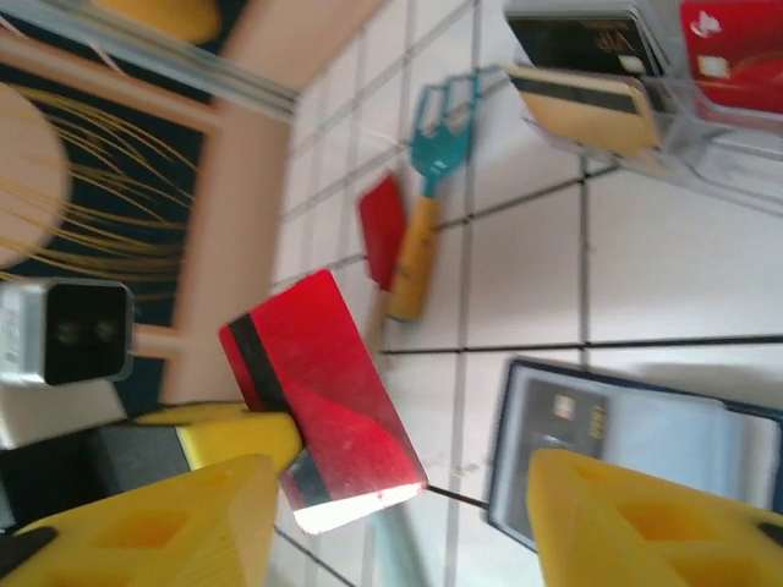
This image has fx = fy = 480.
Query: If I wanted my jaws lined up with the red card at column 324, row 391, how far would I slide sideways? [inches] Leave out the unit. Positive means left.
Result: 1.0
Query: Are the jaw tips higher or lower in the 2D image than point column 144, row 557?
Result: higher
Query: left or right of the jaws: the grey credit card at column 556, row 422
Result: right
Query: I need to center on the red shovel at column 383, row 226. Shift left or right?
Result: left
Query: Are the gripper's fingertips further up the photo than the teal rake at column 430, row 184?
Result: no
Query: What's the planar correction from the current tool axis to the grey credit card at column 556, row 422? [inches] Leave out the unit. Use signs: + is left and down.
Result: [-3.4, 4.1]
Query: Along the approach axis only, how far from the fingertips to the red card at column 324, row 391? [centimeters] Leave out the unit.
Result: 7.0
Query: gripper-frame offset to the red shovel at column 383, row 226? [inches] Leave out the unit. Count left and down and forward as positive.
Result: [0.4, 2.6, 14.1]
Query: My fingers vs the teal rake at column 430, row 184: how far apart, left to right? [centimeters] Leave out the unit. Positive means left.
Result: -2.8
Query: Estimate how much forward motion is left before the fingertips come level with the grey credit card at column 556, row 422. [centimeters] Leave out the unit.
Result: 13.5
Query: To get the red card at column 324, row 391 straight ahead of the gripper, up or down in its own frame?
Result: down
